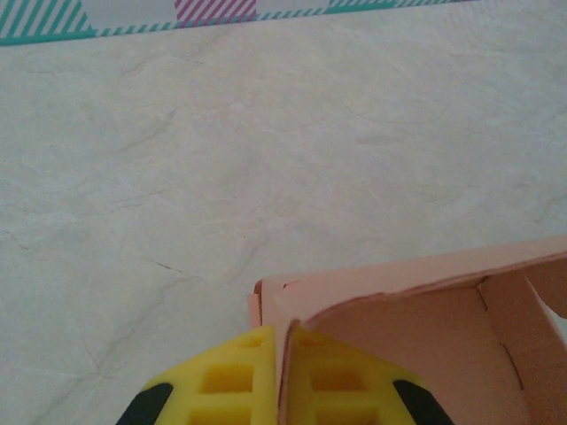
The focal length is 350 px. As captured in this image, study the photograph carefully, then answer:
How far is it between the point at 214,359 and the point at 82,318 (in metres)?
0.17

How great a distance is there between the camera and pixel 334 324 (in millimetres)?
210

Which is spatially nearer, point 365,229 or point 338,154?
point 365,229

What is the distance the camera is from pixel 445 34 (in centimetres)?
37.9

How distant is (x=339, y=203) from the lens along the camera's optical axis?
256mm

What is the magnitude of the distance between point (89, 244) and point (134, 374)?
0.295 ft

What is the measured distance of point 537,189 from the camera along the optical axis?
0.28 metres

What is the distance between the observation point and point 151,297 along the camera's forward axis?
212mm

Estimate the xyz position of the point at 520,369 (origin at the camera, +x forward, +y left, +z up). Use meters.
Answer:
(0.208, -0.146, -0.094)

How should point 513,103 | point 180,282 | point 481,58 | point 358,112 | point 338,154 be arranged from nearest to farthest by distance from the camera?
1. point 180,282
2. point 338,154
3. point 358,112
4. point 513,103
5. point 481,58

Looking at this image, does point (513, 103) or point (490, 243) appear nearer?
point (490, 243)

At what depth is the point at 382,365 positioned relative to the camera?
2.71 inches

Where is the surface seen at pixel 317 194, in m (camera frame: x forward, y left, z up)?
(0.259, -0.029, 0.014)

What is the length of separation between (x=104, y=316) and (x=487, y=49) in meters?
0.44

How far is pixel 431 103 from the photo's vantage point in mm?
319

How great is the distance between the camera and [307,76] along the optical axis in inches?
12.88

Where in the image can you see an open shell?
[416,297]

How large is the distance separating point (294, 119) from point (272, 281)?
0.15m
